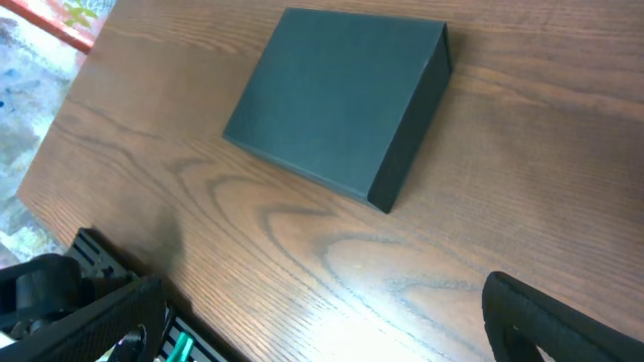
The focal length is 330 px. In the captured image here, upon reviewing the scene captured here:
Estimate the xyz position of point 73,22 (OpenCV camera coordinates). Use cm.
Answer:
(-60.3, -38.7, 79.5)

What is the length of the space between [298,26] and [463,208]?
0.900 feet

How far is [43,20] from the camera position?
2.481 ft

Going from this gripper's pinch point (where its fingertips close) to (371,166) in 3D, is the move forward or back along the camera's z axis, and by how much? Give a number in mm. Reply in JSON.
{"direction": "forward", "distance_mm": 201}

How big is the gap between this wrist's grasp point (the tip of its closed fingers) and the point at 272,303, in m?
0.327

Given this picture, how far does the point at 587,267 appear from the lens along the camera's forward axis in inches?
10.71

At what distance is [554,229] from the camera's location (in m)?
0.289

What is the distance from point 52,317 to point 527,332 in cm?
46.7

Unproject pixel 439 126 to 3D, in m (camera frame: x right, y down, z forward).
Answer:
(0.133, -0.059, 0.361)

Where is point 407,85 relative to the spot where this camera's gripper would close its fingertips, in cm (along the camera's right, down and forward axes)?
(8.1, -12.1, 20.5)

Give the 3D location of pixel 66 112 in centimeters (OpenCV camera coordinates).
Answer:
(-60.3, -16.2, 77.3)

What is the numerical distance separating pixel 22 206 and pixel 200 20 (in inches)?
27.06

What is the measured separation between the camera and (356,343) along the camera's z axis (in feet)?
1.113

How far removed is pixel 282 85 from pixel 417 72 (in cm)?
14.9

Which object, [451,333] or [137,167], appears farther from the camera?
[137,167]

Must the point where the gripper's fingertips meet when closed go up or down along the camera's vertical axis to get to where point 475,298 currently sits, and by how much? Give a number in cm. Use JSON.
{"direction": "down", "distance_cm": 7.6}

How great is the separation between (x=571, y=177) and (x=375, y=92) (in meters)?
0.194

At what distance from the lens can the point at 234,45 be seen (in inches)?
21.93

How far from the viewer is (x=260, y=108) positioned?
14.75 inches

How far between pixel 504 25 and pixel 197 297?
1.668 ft

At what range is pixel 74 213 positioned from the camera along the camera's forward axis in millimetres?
641

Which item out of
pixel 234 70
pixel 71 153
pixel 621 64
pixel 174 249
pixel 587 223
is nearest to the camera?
pixel 587 223

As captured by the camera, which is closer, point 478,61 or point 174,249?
point 478,61

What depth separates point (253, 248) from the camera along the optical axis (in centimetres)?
42.8

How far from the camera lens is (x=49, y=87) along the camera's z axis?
2.640ft

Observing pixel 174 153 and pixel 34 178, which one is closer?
pixel 174 153

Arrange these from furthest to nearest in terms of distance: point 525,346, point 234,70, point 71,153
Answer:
point 71,153 > point 234,70 > point 525,346
